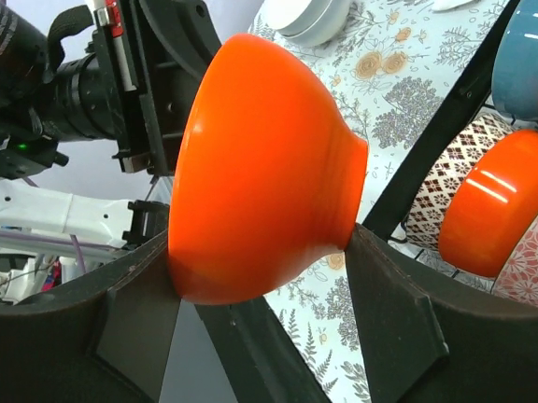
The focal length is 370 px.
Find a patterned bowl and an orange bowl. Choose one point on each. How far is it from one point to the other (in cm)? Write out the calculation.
Patterned bowl: pixel (488, 128), depth ≈ 24.3 cm
Orange bowl: pixel (503, 193), depth ≈ 21.7 cm
Gap in the image plane ≈ 4.3 cm
Depth gap = 24.3 − 21.7 = 2.6 cm
Total distance = √(gap in the image plane² + depth gap²) = √(4.3² + 2.6²) = 5.0 cm
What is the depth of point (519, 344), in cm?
4.8
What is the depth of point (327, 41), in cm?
56.1
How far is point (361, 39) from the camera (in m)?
0.508
